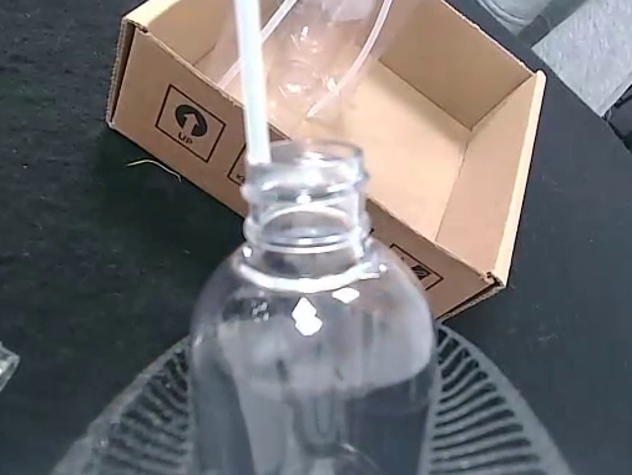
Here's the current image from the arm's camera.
[request] Which of these is closer to the viewer: the point at (82,141) or the point at (11,377)?
[reply] The point at (11,377)
[request] Is the upward arrow near (186,124) farther from the camera than the point at (527,110), or is it the other way around?
[reply] The point at (527,110)
[request] If I'm looking through this camera, how far away is the point at (384,109)?
[reply] 29.5 cm
[request] Which is nearer in depth, the point at (104,269) or the point at (433,155)?
[reply] The point at (104,269)
[request] What's the camera's distance to the point at (135,239)?
[reply] 19.9 cm
